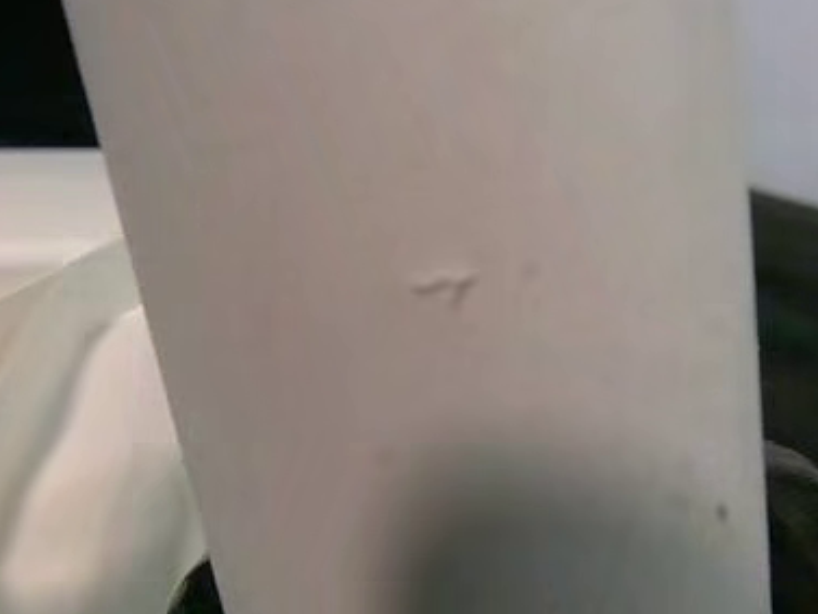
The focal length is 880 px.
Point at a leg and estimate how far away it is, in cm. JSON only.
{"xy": [435, 408], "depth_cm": 5.3}
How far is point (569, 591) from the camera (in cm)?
5.4
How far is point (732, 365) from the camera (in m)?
0.057
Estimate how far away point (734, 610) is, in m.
0.058
